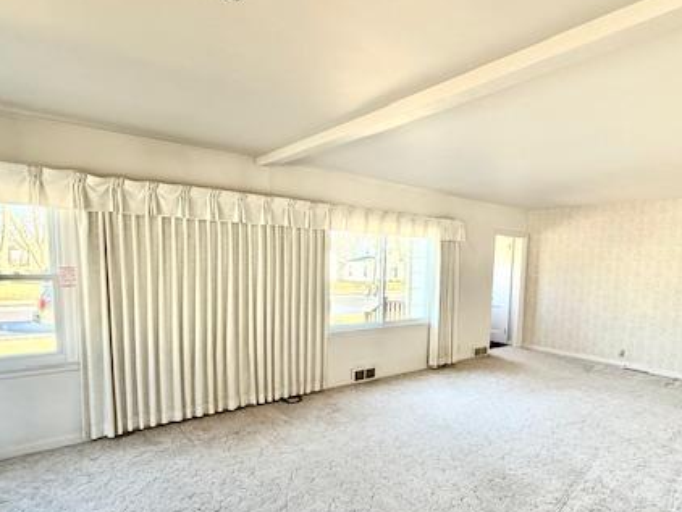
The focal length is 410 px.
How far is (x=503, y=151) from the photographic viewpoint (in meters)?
3.42

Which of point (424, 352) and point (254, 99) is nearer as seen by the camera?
point (254, 99)

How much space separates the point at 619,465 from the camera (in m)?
2.58

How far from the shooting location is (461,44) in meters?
1.85

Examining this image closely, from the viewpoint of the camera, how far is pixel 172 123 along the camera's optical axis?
10.3 feet

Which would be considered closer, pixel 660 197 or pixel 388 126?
pixel 388 126

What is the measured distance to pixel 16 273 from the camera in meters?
3.06

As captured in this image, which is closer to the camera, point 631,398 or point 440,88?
point 440,88

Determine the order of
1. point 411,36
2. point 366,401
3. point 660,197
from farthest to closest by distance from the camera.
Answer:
point 660,197 > point 366,401 > point 411,36

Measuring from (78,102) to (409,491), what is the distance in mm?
3171

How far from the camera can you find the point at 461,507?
7.06ft

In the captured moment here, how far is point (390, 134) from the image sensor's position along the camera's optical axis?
124 inches

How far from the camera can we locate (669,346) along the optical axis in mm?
4800

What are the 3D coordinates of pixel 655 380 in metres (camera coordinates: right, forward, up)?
(3.90, 4.57, -1.54)

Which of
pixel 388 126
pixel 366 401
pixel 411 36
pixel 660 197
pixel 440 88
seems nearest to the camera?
pixel 411 36

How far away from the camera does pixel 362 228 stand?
4550mm

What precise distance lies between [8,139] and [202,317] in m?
1.75

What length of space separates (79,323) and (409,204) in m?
3.58

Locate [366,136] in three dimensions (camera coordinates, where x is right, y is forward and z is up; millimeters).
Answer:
(199, 2967, 811)

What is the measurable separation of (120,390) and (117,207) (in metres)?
1.40

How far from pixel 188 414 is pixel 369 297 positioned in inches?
90.1

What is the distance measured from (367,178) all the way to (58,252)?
2.94 metres

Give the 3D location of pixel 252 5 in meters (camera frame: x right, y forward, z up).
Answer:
(-0.31, 1.68, 0.92)
